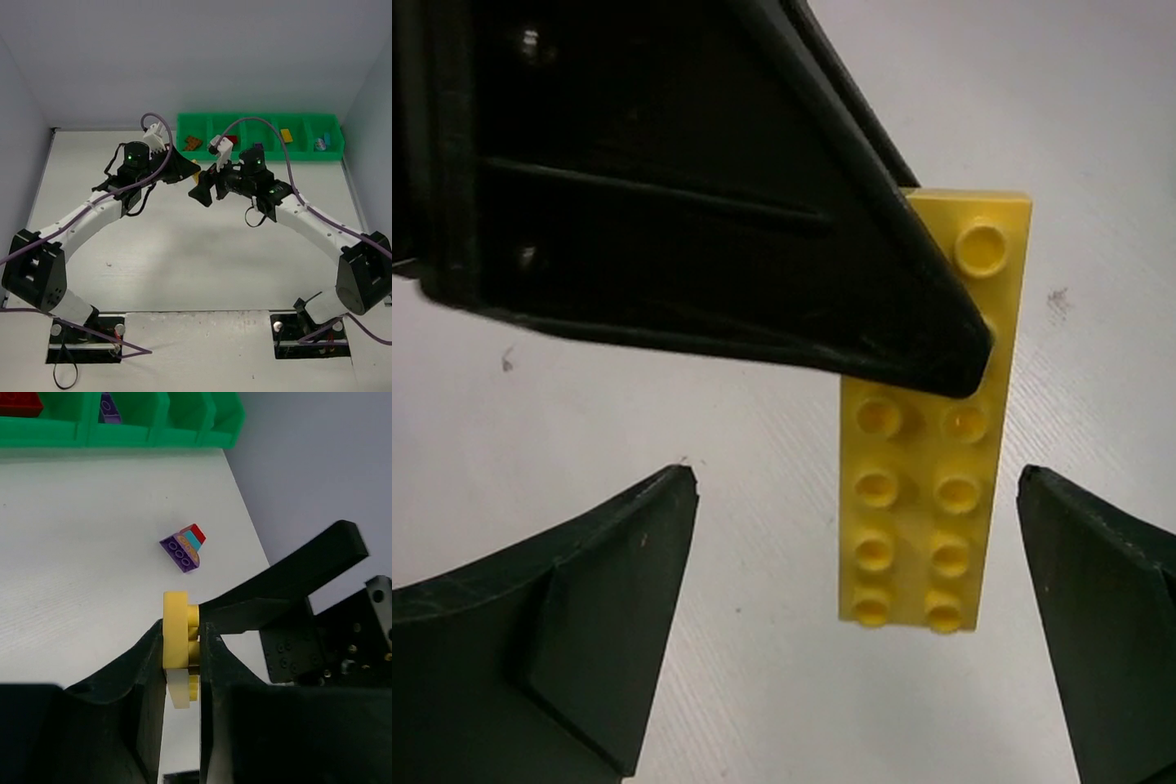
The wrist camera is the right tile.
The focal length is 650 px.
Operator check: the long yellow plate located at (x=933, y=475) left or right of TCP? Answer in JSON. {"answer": "right"}
